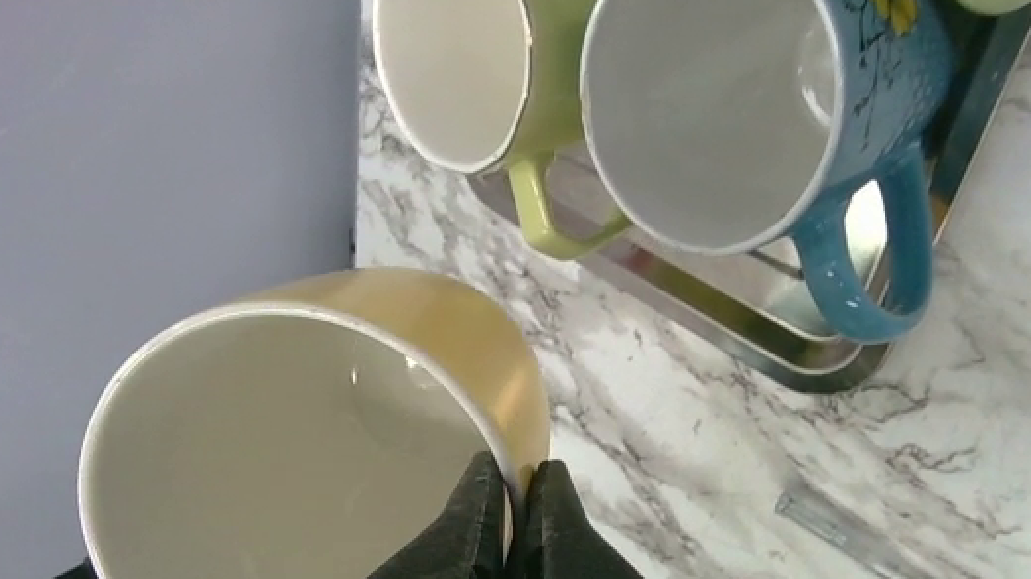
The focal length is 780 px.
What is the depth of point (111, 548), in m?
0.143
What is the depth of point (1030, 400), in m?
0.262
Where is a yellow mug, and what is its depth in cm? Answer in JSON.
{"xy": [271, 448], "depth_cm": 18.1}
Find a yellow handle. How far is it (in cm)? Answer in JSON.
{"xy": [539, 225], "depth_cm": 26.1}
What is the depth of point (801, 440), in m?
0.338
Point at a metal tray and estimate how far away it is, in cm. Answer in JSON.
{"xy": [748, 304], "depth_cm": 33.4}
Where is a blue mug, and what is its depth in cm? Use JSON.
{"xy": [765, 64], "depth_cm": 26.3}
